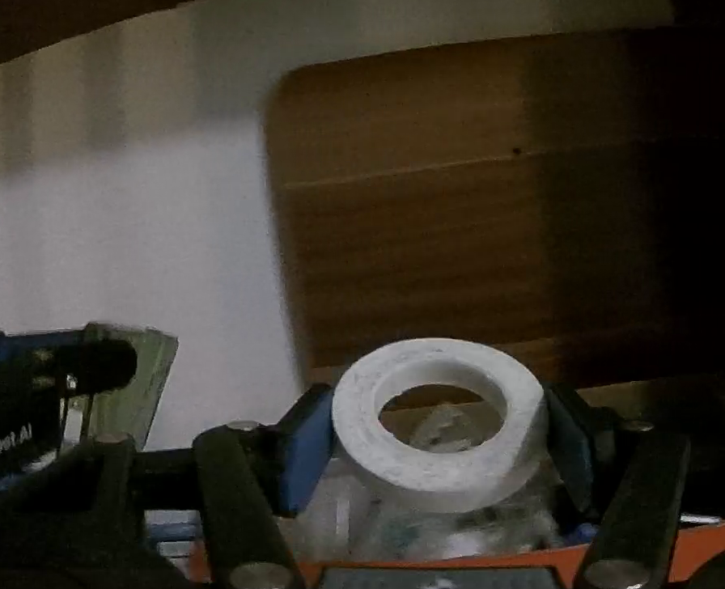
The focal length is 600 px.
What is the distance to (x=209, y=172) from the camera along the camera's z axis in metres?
0.438

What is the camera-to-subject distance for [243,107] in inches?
16.98

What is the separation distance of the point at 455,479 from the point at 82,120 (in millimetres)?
451

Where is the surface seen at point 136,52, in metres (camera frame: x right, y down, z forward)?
(-0.186, -0.190, 0.440)

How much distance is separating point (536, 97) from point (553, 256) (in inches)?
4.41

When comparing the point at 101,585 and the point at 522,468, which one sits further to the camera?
the point at 522,468

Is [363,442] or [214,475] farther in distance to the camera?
[363,442]

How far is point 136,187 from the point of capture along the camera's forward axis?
1.467 ft

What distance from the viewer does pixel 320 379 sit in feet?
1.411

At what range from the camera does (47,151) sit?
45.6 centimetres

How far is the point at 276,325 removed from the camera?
1.441 feet

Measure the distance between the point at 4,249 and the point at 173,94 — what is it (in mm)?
206

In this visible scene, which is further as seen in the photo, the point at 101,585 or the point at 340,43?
the point at 340,43

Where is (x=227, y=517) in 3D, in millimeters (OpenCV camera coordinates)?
(-18, 28, 73)

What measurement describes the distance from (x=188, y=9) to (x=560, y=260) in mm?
342

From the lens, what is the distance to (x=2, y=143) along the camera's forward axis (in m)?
0.462

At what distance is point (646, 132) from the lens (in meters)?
0.385

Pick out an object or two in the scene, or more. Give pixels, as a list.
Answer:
- white tape roll [437, 427]
